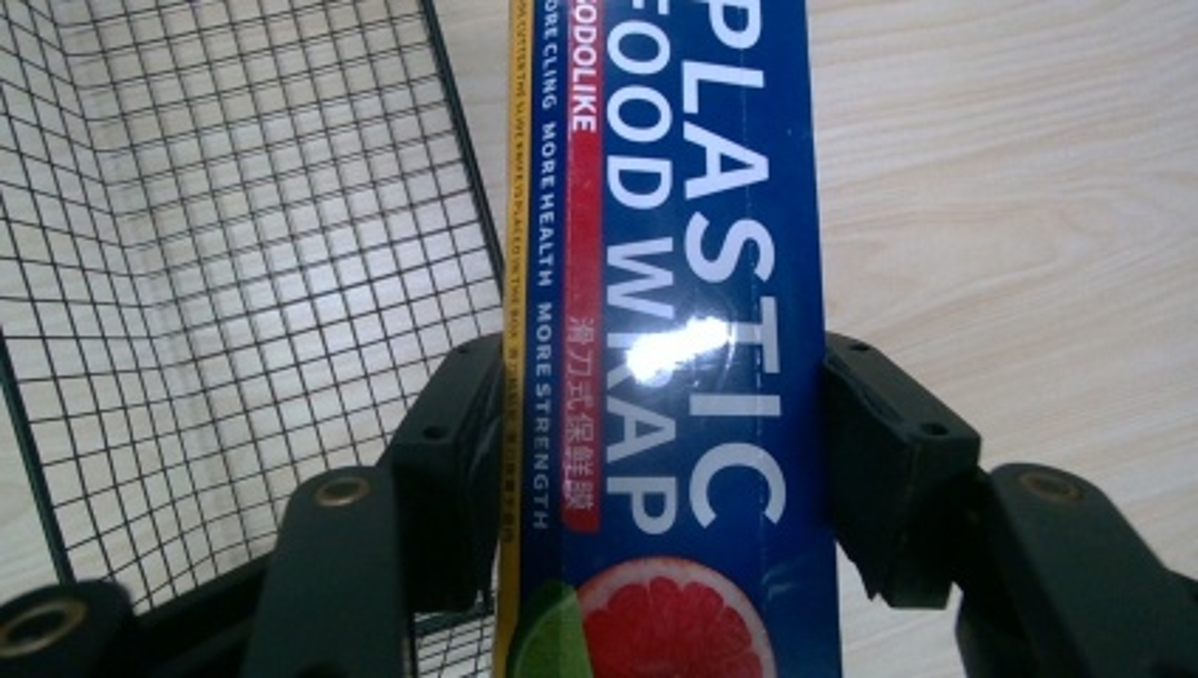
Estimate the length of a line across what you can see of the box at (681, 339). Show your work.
Real span ≈ 4.6 cm
Endpoints: (507, 339), (823, 339)
Span in the image = 823 - 507 = 316 px
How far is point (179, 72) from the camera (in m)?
0.250
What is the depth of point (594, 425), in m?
0.081
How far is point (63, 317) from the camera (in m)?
0.246
